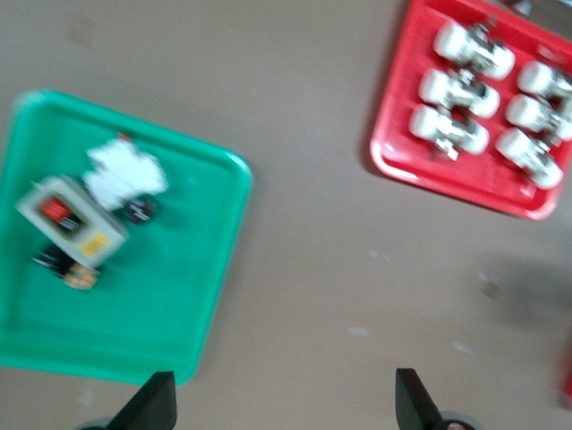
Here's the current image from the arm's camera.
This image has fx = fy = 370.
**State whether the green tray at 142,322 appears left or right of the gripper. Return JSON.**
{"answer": "left"}

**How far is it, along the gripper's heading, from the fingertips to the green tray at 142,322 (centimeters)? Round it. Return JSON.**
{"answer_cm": 33}

